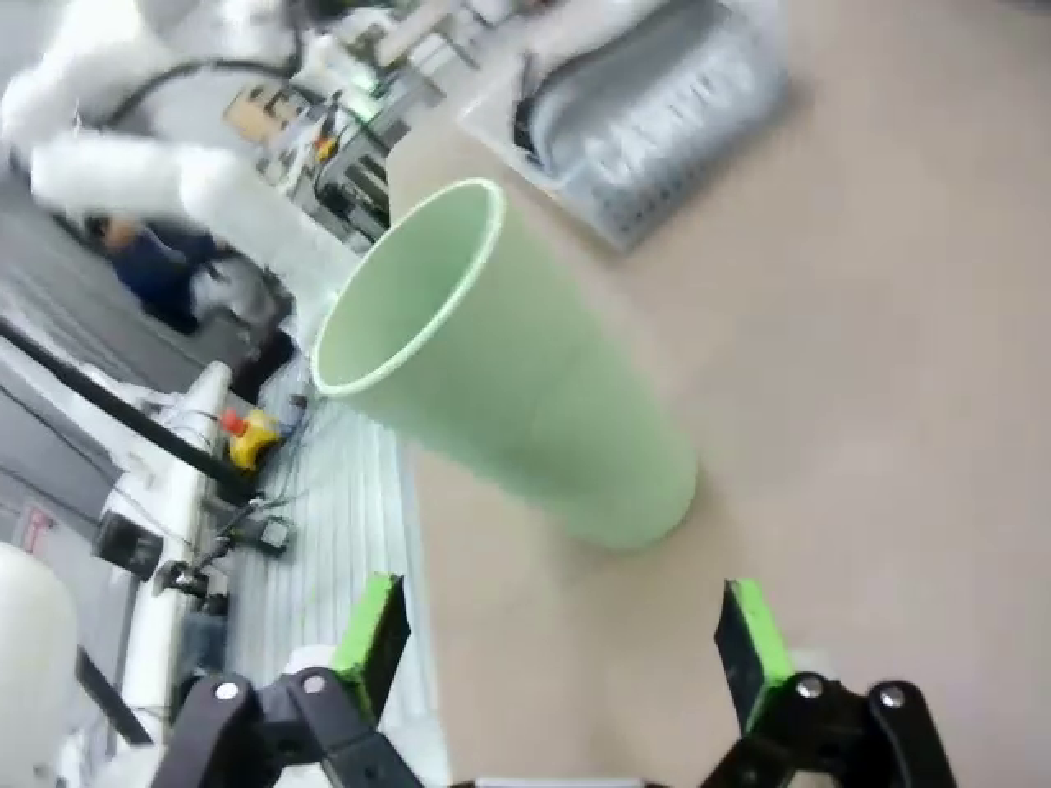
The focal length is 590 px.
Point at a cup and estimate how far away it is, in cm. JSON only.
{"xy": [511, 396], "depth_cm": 17.8}
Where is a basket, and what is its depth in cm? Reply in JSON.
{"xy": [690, 164], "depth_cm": 36.5}
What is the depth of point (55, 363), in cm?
46.4
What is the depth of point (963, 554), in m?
0.17
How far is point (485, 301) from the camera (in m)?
0.16
